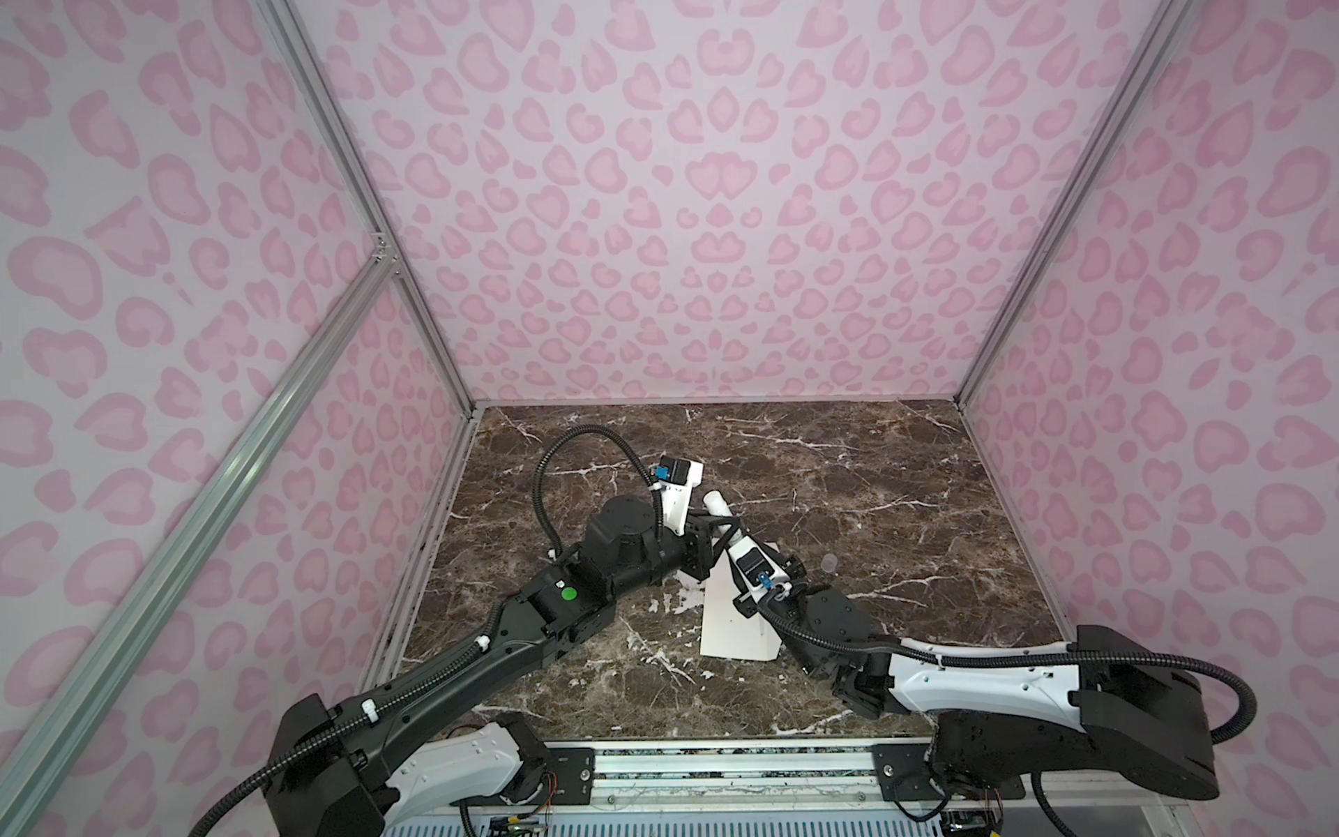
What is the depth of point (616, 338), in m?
1.139
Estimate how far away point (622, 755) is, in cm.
77.4
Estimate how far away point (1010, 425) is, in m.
1.114
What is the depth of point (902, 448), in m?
1.142
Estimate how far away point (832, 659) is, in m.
0.595
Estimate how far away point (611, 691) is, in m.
0.826
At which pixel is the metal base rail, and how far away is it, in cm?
(828, 775), 75.8 cm
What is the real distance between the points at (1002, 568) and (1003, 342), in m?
0.478
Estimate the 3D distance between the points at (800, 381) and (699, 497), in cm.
39.5
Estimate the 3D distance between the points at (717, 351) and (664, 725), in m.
0.745
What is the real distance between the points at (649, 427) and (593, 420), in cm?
13.2
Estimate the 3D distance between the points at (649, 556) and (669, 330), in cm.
64.5
